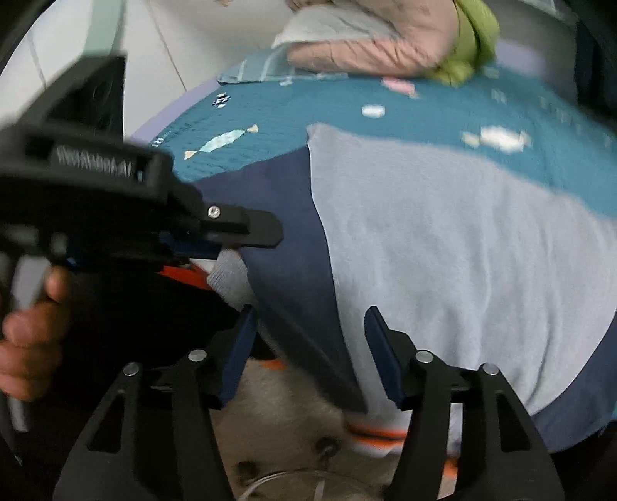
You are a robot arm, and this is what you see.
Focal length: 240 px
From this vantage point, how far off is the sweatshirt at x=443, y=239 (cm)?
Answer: about 18.1 cm
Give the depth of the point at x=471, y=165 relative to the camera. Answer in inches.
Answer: about 8.7 in
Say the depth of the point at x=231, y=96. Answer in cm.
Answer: about 59.1 cm
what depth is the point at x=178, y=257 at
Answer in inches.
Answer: about 4.1 in
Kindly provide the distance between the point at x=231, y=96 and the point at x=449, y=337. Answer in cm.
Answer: about 78.1 cm
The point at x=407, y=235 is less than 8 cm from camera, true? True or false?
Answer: false
